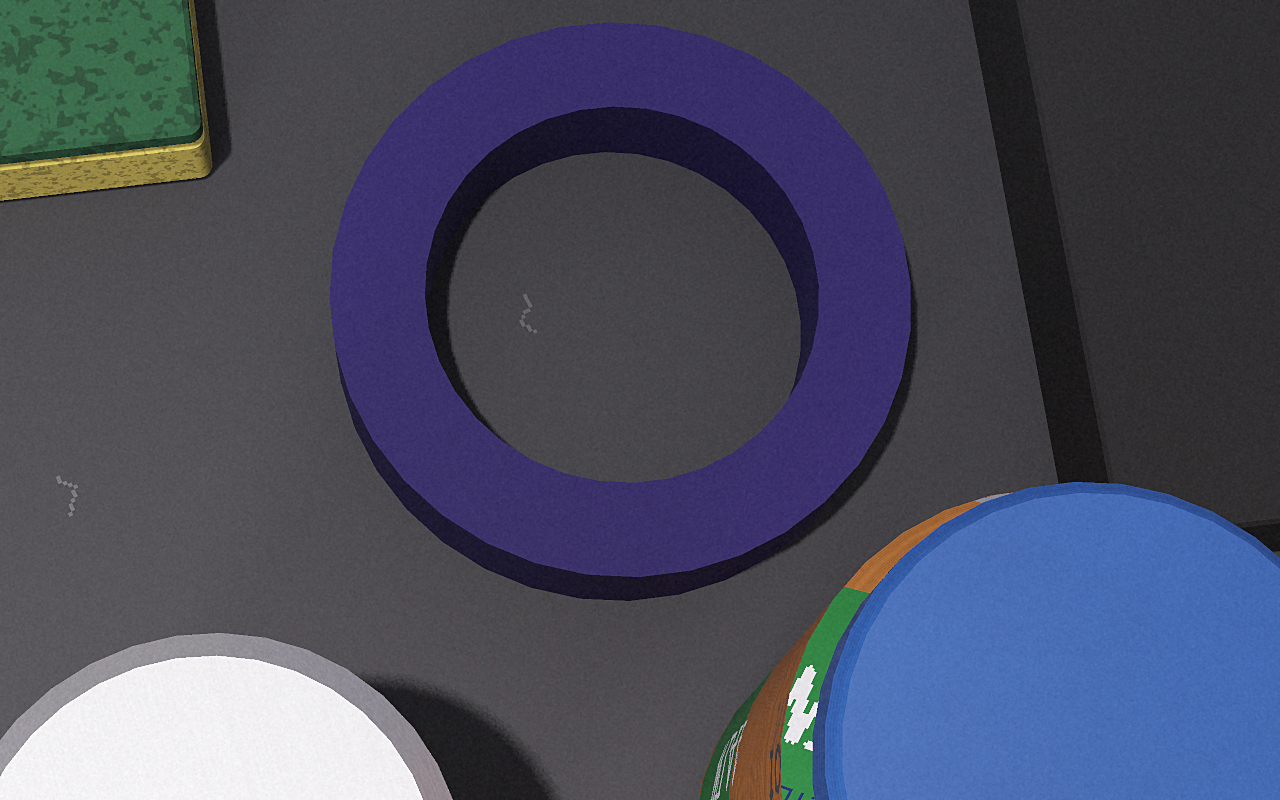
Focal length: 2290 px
(1) Verify: the surface at (x=915, y=683) has smaller depth from the camera than the surface at (x=556, y=293). (Y/N)
Solution: Y.
(2) Is it more than 50 centimetres from the camera to the surface at (x=1083, y=587)? (Y/N)
Solution: N.
(3) Estimate the camera's range to the surface at (x=314, y=618). Reply in plain English.
Solution: The surface at (x=314, y=618) sits about 44.3 centimetres away.
(4) depth from camera for the surface at (x=56, y=675)
Reply in plain English.
Solution: Depth: 43.6 centimetres.
(5) Distance of the surface at (x=689, y=637) from the lens? Reply in plain English.
Solution: Around 44.8 centimetres.
(6) Find the distance between the surface at (x=314, y=618) and the surface at (x=56, y=675). Reply in plain English.
Solution: About 5.0 centimetres.
(7) Determine whether the surface at (x=237, y=74) is positioned at a distance of less than 20 centimetres from the camera. (Y/N)
Solution: N.
